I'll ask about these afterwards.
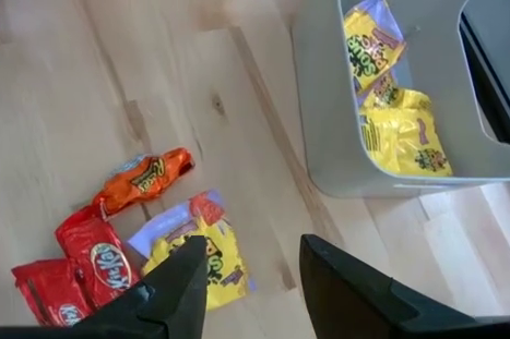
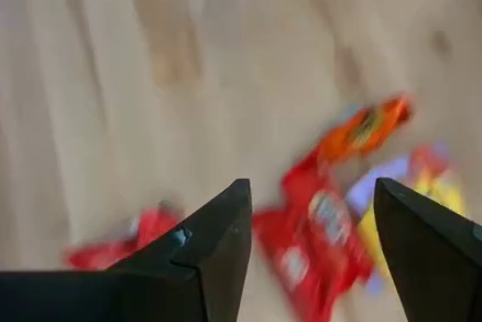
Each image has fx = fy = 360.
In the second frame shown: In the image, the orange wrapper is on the right.
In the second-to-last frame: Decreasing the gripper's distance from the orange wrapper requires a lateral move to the left.
